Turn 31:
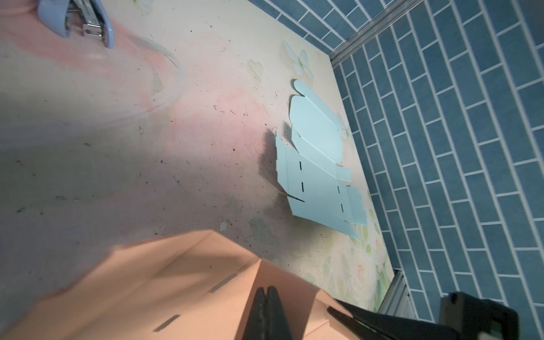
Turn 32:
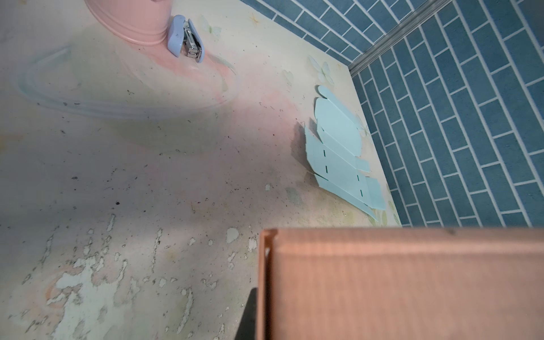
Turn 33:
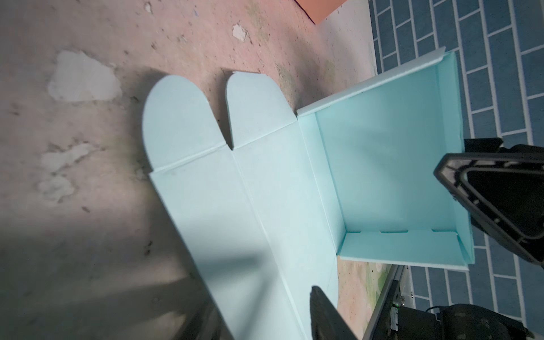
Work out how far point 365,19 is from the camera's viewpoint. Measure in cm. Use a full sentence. The estimated depth of point 365,19 from the camera is 47.8 cm.
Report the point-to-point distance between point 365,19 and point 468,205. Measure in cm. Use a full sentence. Point 365,19 and point 468,205 sit about 54.5 cm from each other.
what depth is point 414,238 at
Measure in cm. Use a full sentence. Measured from the camera, point 414,238 is 19.4 cm away.
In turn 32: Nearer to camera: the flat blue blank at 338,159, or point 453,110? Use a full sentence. Between point 453,110 and the flat blue blank at 338,159, the nearer to the camera turns out to be the flat blue blank at 338,159.
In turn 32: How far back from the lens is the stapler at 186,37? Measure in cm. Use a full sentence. From the lens, the stapler at 186,37 is about 28.5 cm away.
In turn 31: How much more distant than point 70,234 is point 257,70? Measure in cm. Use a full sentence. The distance from the camera to point 257,70 exceeds that to point 70,234 by 21.7 cm.
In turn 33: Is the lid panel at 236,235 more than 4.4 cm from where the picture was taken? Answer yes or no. yes
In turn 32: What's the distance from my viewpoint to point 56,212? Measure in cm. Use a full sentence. The picture puts point 56,212 at a depth of 17.2 cm.
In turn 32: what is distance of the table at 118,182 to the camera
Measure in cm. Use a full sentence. The z-distance from the camera to the table at 118,182 is 20.5 cm.
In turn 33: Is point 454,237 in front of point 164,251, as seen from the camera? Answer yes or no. no
